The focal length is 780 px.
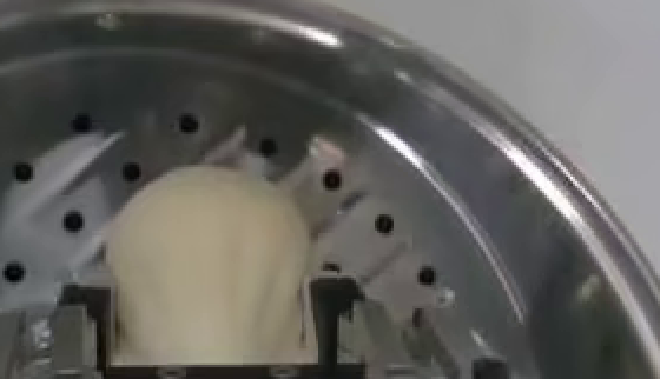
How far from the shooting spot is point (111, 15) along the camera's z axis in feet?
0.600

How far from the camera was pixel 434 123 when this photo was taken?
21.7cm

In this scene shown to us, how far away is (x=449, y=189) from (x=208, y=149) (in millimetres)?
75

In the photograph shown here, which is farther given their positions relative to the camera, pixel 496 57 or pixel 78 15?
pixel 496 57

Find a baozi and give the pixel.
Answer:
(210,262)

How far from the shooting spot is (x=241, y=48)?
8.28 inches

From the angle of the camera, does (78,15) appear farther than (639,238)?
No

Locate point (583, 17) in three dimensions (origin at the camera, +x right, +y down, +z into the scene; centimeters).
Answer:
(13.6, -9.6, 45.4)

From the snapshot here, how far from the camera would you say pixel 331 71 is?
0.698 feet

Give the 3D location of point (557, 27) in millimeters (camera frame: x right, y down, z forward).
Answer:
(121, -90, 449)

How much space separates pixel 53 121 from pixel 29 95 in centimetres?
1.3

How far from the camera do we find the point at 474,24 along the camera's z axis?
1.433 feet

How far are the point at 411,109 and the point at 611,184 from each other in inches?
10.76

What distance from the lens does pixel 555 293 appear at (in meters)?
0.238

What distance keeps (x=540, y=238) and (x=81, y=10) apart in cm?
13.9

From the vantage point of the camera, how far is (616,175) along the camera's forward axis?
45.9 centimetres

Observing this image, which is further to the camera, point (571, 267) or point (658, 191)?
point (658, 191)

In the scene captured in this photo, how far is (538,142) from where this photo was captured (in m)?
0.213
